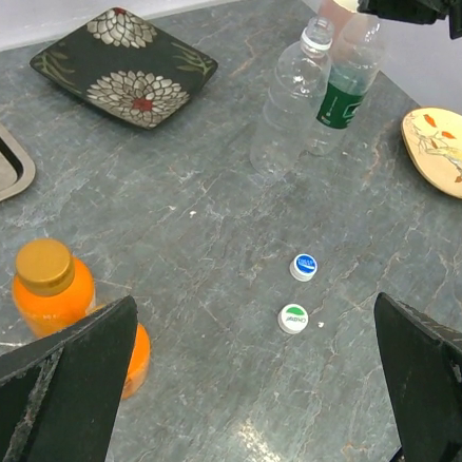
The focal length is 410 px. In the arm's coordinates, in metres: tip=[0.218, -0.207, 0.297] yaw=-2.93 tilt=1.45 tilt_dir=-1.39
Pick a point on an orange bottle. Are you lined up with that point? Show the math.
Orange bottle: at (54, 284)
Where the gripper would land if lowered vertically: (184, 435)
Error right in the picture ≈ -0.116 m
Error up in the picture ≈ 0.084 m
Picture right, in the arm's axes = (cos(yaw), sin(yaw)) = (cos(-2.93), sin(-2.93)) = (-0.978, -0.210)
Picture up, in the arm's axes = (-sin(yaw), cos(yaw)) = (0.210, -0.978)
Move = error right * picture right + error up * picture up = -0.116 * (-0.978, -0.210) + 0.084 * (0.210, -0.978) = (0.131, -0.058) m
New position = tip + move = (0.218, -0.207) + (0.131, -0.058) = (0.349, -0.265) m
Distance to move = sqrt(0.131^2 + (-0.058)^2) = 0.143 m
Lined up (within 0.02 m)? 0.143 >= 0.02, so no
